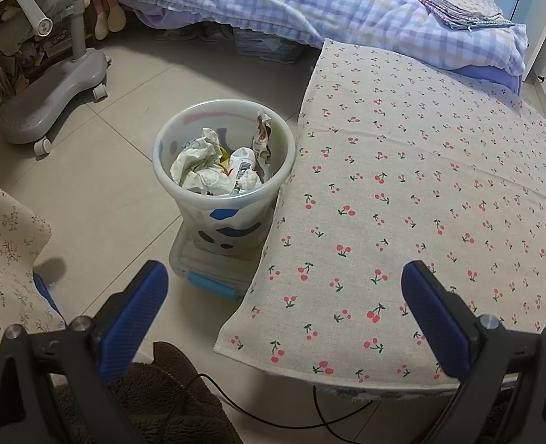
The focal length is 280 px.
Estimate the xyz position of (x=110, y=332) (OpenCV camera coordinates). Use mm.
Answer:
(-47, 34, 67)

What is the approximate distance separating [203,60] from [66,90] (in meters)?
0.580

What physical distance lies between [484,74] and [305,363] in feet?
2.188

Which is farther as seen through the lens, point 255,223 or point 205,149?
point 255,223

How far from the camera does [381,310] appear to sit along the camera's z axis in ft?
0.746

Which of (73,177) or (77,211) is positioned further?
(73,177)

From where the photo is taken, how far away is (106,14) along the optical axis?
97.0 centimetres

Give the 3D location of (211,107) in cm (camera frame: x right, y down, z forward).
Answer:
(-9.4, -16.8, 38.6)

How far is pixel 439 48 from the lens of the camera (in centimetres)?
42.3

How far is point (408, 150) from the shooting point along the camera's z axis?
328 millimetres

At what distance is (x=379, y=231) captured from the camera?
10.58 inches

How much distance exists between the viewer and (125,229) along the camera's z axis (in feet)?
2.006

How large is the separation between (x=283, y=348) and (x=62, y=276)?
0.606m

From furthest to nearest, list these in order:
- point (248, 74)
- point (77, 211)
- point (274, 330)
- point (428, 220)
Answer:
point (248, 74) > point (77, 211) > point (428, 220) > point (274, 330)

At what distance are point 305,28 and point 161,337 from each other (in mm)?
800

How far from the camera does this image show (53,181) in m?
0.666

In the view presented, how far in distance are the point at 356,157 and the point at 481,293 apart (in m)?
0.219

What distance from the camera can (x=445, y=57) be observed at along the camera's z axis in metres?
0.431

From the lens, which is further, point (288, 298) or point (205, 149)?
point (205, 149)

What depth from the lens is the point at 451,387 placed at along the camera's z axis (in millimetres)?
191

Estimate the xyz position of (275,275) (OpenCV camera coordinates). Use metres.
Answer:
(0.002, 0.049, 0.255)

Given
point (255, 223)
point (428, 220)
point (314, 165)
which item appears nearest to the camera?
point (428, 220)

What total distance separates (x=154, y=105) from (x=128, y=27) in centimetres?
86.0
